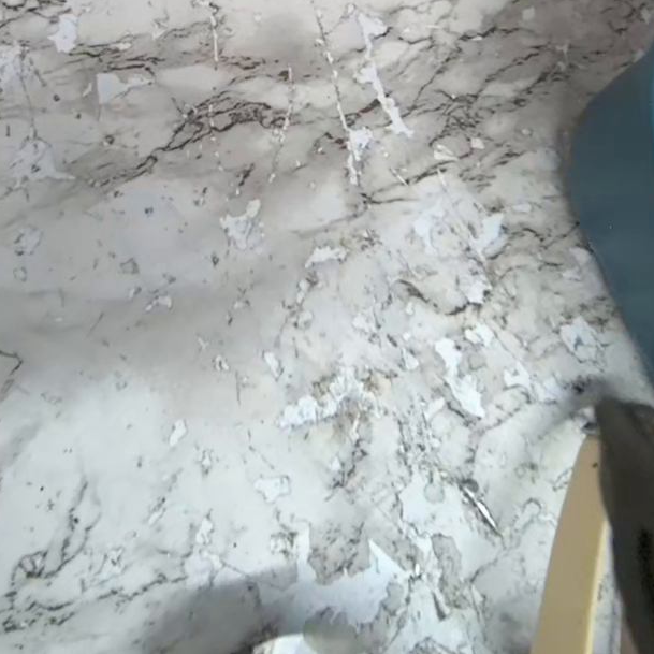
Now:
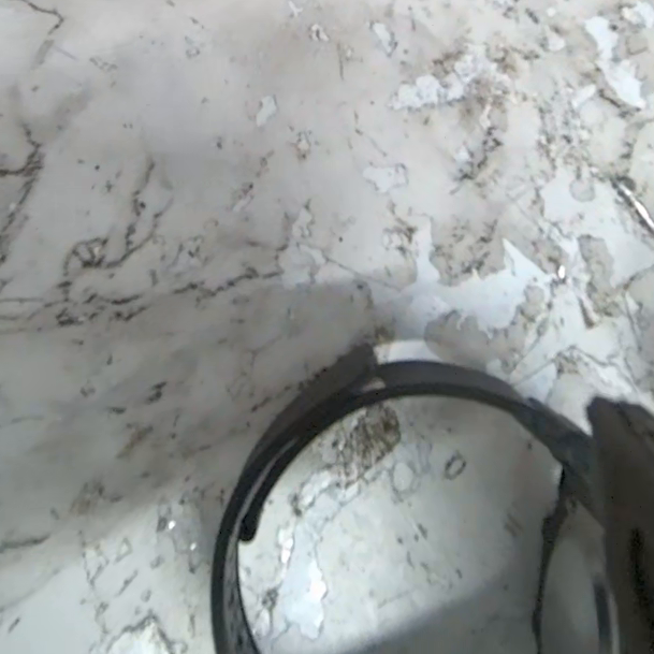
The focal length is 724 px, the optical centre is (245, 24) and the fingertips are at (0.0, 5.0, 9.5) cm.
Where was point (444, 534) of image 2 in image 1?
out of view
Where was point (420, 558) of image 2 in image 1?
out of view
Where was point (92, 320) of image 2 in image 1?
[31, 626]
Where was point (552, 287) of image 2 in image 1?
[410, 582]
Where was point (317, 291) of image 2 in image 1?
[215, 593]
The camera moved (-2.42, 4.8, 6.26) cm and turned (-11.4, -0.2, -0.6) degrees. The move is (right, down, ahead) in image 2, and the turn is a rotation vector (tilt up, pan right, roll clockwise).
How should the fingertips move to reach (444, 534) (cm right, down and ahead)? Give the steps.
Match in image 1: out of view, so can't triangulate
Estimated depth ≈ 15.0 cm
Right of the camera ≈ 4.1 cm
Down from the camera ≈ 9.9 cm
From the fingertips = (right, down, depth) - fingertips = (4.1, 9.9, 15.0) - (0.0, 5.0, 9.5) = (4.1, 4.9, 5.5) cm
Between the fingers? no
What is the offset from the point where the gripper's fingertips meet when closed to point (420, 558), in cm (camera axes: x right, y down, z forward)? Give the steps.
Match in image 1: out of view, so can't triangulate
Estimated depth ≈ 14.9 cm
Right of the camera ≈ 3.6 cm
Down from the camera ≈ 10.3 cm
From the fingertips = (right, down, depth) - fingertips = (3.6, 10.3, 14.9) - (0.0, 5.0, 9.5) = (3.6, 5.3, 5.4) cm
Between the fingers? no
